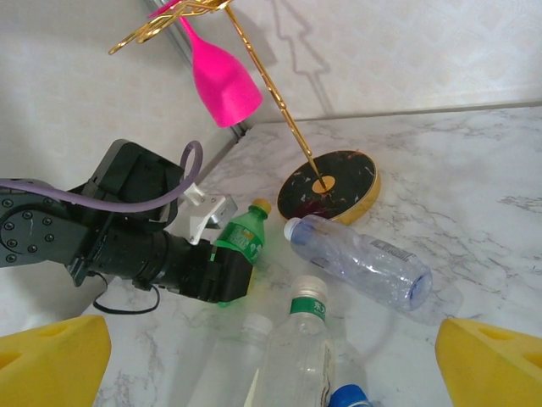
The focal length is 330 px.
How far is the green bottle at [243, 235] from the closed-fingertip point along each camera axis (x forward, y left, z up)? Report x, y, z in cm, measured from the fingertips. -> 32.3, 3.5, 0.0
